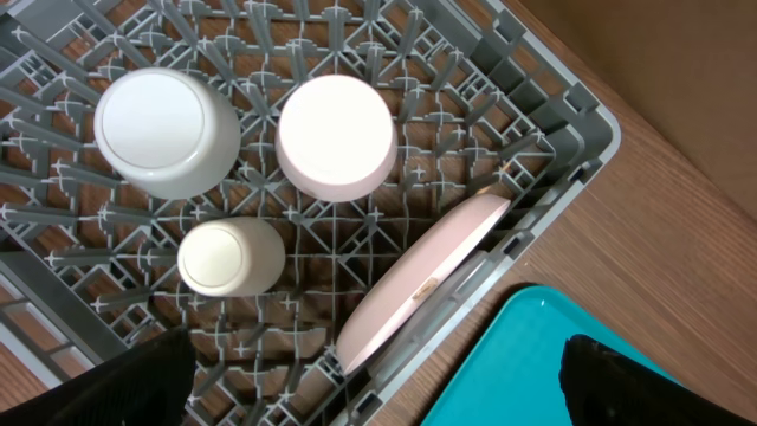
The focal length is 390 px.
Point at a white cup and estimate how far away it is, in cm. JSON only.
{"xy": [167, 122], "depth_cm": 31.4}
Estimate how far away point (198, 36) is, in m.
0.420
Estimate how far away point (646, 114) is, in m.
0.463
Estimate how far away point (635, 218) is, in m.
0.459
